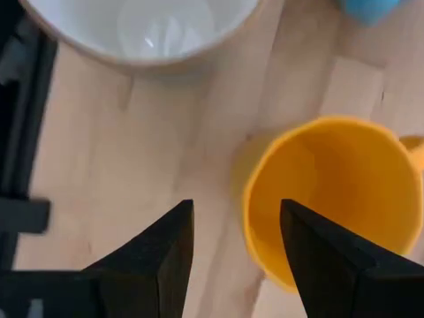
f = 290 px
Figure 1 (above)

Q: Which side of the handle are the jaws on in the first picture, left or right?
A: left
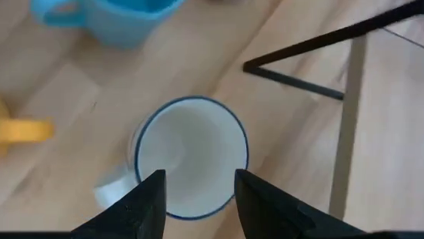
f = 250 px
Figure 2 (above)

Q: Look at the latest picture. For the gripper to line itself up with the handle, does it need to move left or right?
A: left
